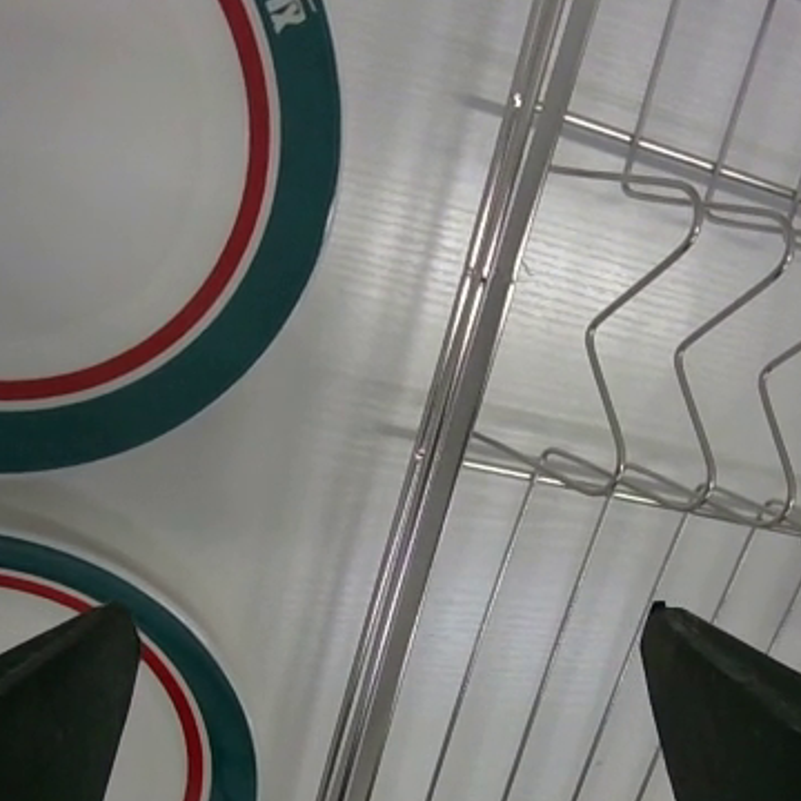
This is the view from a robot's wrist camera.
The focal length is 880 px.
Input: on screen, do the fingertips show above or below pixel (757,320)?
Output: below
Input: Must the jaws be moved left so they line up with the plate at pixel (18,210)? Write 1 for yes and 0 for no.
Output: 1
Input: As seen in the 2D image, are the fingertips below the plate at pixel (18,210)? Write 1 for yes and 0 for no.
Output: 1
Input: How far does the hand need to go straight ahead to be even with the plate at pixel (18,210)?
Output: ~14.4 cm
